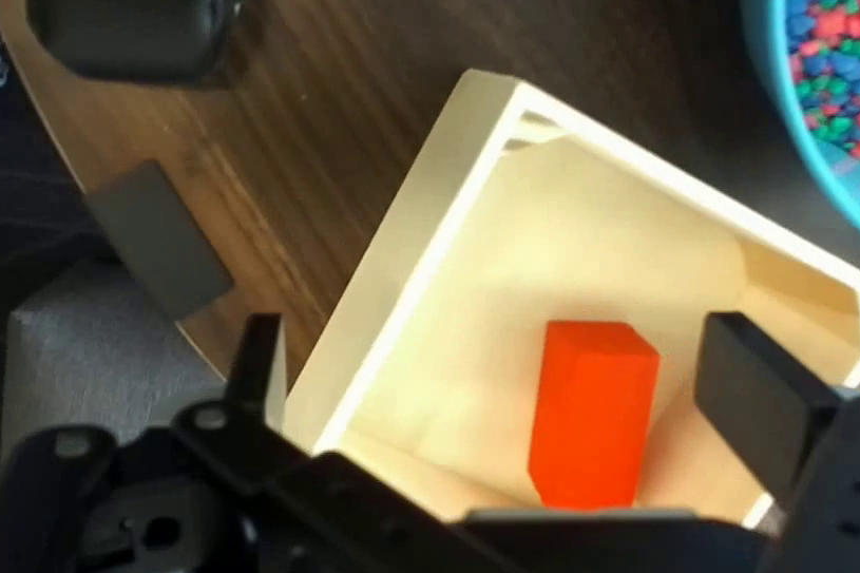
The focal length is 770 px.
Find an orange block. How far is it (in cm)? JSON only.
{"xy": [602, 364], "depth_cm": 24.2}
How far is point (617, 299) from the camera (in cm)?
26.8
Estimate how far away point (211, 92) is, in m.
0.241
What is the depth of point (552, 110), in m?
0.188
